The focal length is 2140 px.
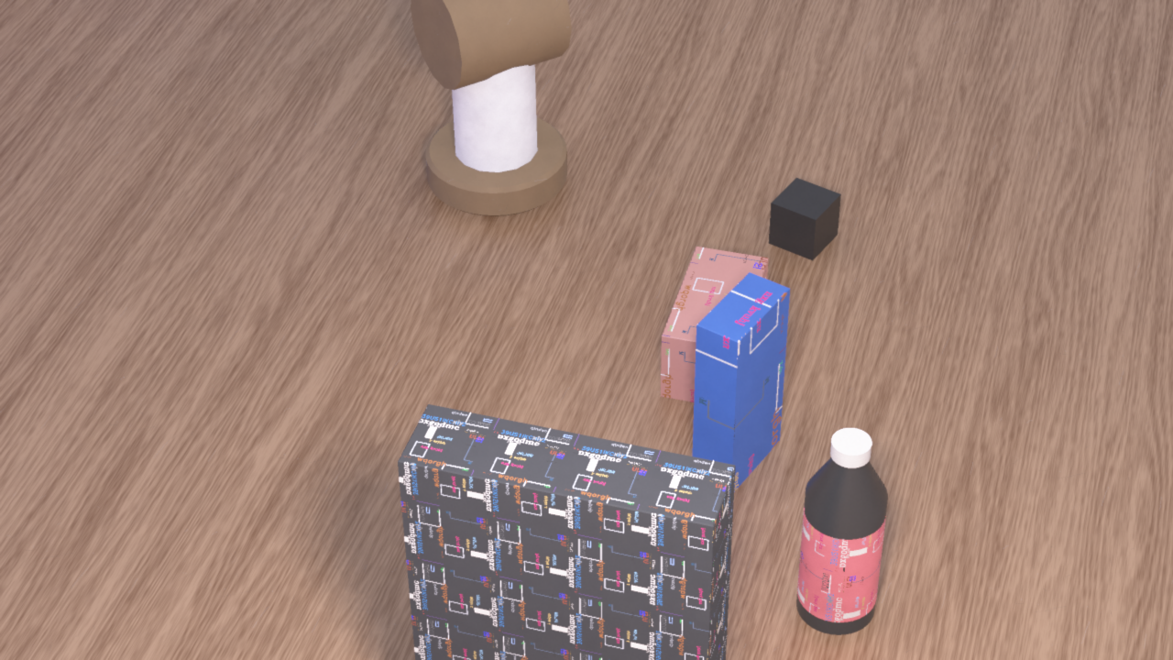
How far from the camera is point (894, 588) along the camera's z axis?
172.5 centimetres

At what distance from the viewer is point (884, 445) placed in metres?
1.853

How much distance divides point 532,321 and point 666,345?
6.81 inches

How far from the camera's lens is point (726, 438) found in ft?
5.802

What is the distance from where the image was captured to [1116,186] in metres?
2.138

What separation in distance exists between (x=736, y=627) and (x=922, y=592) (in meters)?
0.156

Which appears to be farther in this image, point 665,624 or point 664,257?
point 664,257

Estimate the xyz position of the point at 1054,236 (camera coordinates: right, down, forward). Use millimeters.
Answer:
(455, -91, 2077)

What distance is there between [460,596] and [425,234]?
691mm

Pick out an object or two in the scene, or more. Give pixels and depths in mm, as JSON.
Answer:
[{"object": "cube", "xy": [804, 218], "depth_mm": 2027}, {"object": "bottle", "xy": [842, 538], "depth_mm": 1617}]

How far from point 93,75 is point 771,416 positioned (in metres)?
0.915

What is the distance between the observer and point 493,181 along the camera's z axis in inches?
82.44

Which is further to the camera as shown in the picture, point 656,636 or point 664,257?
point 664,257

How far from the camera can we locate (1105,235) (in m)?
2.078

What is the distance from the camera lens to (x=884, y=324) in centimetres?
197.7

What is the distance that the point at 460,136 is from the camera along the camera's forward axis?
6.889 ft

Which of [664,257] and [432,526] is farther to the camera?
[664,257]

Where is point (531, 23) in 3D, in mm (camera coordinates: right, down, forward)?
(-52, -287, 2003)
